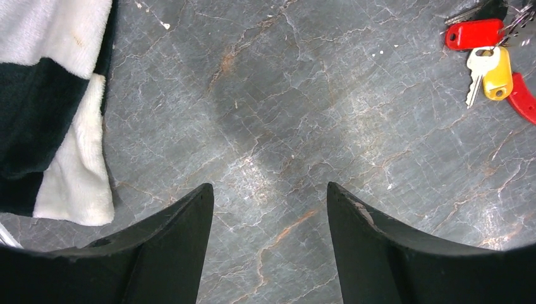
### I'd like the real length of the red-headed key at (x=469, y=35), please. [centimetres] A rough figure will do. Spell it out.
Five centimetres.

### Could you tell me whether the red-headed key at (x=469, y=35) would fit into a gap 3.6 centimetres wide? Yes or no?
Yes.

